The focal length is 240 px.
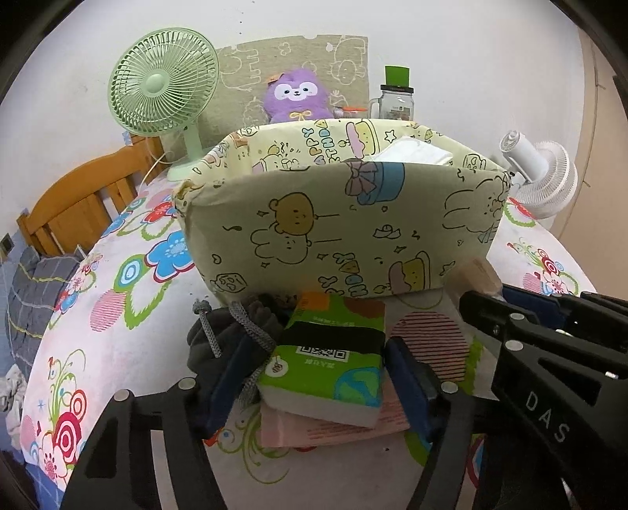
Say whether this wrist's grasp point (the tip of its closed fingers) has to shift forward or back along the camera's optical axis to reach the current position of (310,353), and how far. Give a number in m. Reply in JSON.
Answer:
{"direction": "back", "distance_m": 0.027}

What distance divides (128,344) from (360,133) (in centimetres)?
28.7

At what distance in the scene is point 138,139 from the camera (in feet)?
1.372

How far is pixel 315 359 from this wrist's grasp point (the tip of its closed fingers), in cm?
3.0

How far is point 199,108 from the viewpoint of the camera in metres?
0.315

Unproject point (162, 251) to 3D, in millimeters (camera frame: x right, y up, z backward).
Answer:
(-174, 26, -232)

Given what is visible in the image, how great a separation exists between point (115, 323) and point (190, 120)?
14.28 inches

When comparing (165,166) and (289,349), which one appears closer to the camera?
(289,349)

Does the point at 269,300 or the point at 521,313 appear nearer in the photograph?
the point at 521,313

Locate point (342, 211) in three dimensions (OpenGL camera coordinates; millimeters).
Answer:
(12, 29, -109)

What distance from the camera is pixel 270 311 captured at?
127 mm

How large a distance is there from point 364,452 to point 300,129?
0.844 feet

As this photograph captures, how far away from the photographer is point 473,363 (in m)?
0.124

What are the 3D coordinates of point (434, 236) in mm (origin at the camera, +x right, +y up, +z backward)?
(68, 22, -126)

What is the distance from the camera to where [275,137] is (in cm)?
20.6

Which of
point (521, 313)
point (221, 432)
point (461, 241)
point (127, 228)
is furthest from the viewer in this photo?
point (127, 228)

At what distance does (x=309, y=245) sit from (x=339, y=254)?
0.70 inches

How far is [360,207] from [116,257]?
31.2 cm

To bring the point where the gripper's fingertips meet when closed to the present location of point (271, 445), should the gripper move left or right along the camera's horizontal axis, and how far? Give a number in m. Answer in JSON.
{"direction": "left", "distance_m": 0.021}

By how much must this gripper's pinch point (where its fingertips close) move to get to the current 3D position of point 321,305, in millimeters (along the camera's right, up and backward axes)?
(3, 17, -4)

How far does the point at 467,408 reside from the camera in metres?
0.056

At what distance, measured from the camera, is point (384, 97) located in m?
0.385

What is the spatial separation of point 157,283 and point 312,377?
186 mm

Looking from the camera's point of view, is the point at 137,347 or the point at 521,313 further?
the point at 137,347

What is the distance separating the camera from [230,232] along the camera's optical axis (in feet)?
0.363

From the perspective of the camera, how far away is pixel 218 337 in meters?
0.113

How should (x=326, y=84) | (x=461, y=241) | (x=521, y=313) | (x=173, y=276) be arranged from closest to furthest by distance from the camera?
(x=521, y=313), (x=461, y=241), (x=173, y=276), (x=326, y=84)
